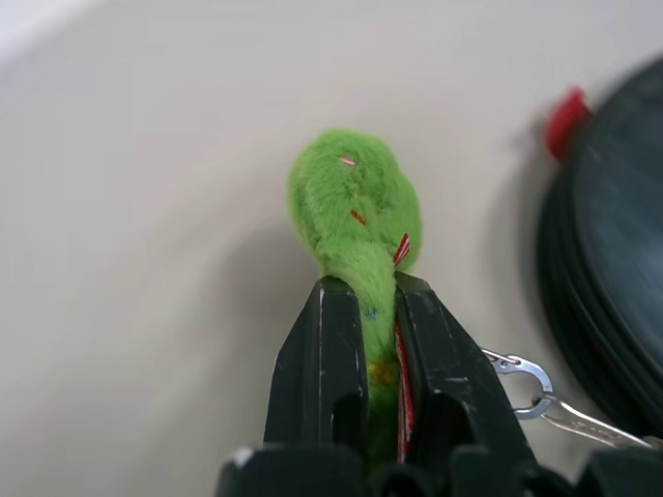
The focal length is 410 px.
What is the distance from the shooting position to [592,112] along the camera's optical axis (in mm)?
148

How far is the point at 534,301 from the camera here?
5.01 inches

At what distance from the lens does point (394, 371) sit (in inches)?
3.01

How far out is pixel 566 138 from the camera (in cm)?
14.6

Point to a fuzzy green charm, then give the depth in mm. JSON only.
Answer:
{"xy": [354, 212], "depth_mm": 98}

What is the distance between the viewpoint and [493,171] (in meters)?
0.152

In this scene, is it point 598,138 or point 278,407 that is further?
point 598,138

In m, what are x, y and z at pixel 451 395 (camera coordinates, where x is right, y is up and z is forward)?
(0.018, -0.022, 0.062)

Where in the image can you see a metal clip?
(522, 376)

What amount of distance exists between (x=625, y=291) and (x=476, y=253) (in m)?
0.043

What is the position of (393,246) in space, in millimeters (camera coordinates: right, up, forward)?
(15, 1, 101)

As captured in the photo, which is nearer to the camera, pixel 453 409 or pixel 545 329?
pixel 453 409

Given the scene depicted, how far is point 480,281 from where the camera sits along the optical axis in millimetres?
134

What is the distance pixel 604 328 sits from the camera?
0.111 meters

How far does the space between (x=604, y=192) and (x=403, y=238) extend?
0.075 metres

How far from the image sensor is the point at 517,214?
0.468 ft

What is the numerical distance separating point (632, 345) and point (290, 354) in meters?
0.094

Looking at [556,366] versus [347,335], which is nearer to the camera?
[347,335]
